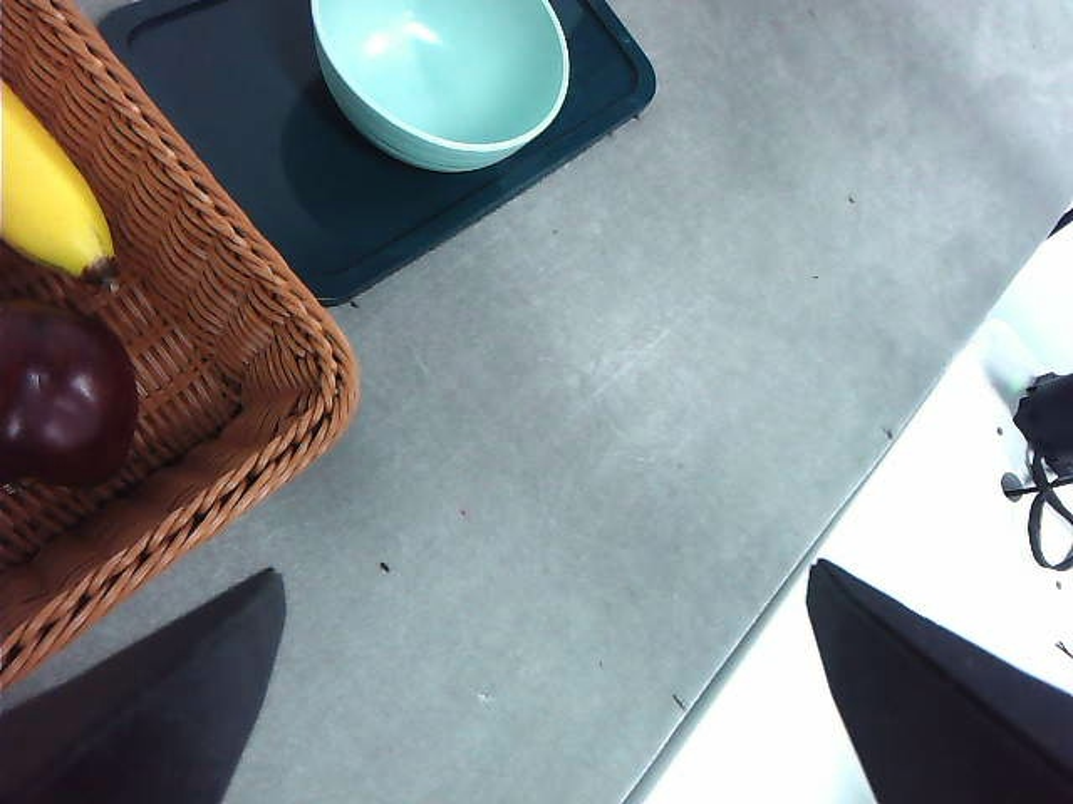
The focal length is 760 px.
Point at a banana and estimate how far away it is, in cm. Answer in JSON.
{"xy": [54, 221], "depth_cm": 27.3}
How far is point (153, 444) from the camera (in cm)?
30.7
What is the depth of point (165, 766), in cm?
9.1
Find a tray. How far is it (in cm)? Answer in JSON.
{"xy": [228, 67], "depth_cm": 36.3}
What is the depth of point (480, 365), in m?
0.378
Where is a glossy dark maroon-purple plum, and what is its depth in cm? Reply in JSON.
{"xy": [69, 392], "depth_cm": 24.5}
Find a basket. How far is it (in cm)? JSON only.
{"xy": [243, 364], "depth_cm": 31.1}
